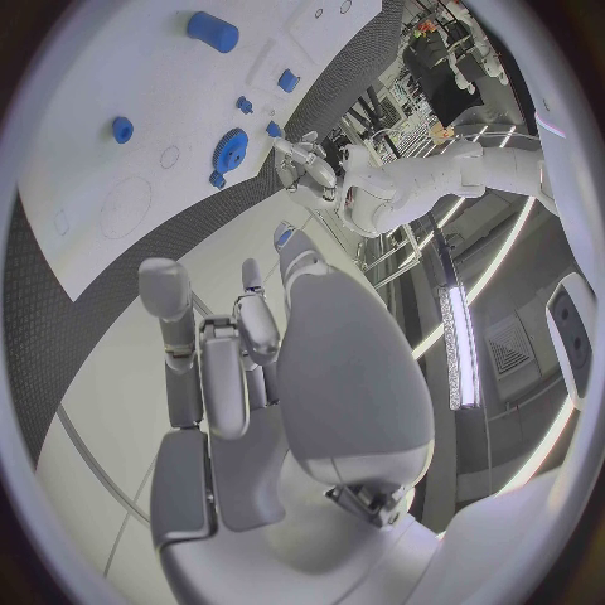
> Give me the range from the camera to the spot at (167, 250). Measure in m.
0.270 meters
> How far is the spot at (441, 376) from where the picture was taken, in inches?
67.9 inches
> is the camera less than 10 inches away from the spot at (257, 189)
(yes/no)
no
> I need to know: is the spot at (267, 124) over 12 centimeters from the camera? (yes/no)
yes
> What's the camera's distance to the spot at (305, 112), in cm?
30.2 centimeters
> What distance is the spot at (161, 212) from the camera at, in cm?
18.0 centimeters
